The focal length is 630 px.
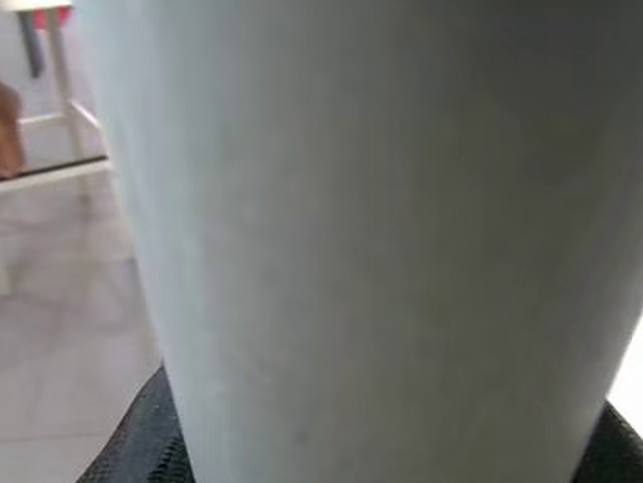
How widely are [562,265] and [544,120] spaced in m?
0.012

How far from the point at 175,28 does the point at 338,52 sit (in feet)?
0.037

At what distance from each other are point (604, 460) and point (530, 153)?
0.035 metres

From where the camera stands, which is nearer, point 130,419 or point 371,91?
point 371,91

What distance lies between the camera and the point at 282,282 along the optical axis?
50 mm

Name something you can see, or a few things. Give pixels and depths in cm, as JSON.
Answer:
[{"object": "leg", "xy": [419, 229], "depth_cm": 4.7}]

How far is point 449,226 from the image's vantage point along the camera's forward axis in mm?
47

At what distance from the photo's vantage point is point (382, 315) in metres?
0.051

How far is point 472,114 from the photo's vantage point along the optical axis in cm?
4.4

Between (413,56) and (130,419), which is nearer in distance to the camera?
(413,56)

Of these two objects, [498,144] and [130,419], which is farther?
[130,419]

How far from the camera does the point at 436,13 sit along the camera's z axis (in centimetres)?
4.1

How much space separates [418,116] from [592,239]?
18mm

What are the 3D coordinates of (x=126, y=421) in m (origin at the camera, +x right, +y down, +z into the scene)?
(-0.021, 0.019, 0.066)

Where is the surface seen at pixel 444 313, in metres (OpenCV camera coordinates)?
(0.010, 0.006, 0.051)

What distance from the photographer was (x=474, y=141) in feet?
0.147

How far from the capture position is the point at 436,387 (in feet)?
0.176

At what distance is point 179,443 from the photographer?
0.202 feet
